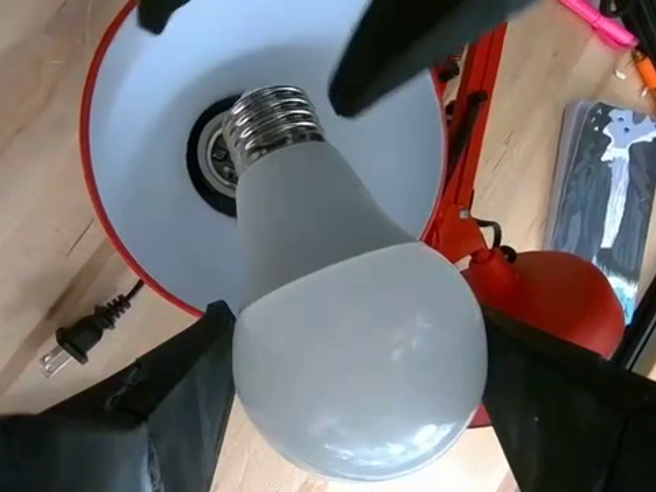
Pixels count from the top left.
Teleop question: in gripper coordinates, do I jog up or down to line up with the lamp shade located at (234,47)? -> Move the gripper up.
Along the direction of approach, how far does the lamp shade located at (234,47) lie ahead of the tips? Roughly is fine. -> The lamp shade located at (234,47): 9cm.
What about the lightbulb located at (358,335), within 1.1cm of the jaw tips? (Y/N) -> N
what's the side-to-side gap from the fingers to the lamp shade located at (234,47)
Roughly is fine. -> 4cm to the left or so.
